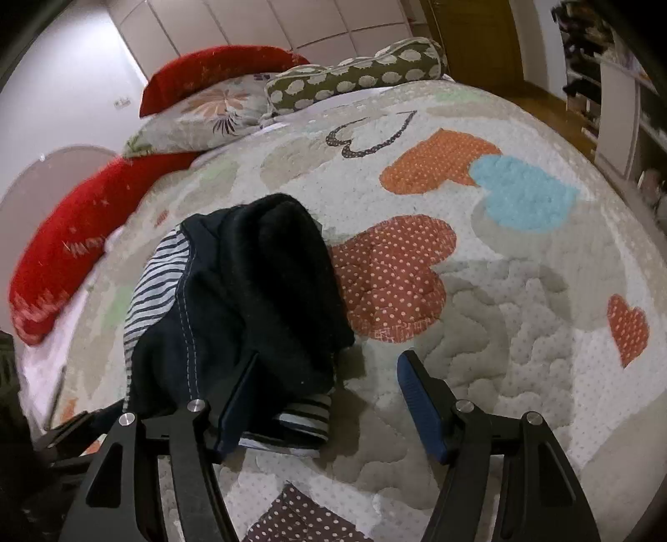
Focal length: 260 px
Say the depth of the point at <430, 482>. (in inches)
3

Find the depth of the point at <467, 141>. (in inches)
7

Tell me if the point at <400, 74> is nearer to the camera than 11 inches. Return a boolean.
False

Next: the point at <225, 262> or the point at <363, 475>, which is closer to the camera?
point at <363, 475>

Of the point at <448, 126> and the point at <517, 327>, which is a longer way from the camera?
point at <448, 126>

how far between the point at <225, 262> and the point at <517, 327>
(in inches)
6

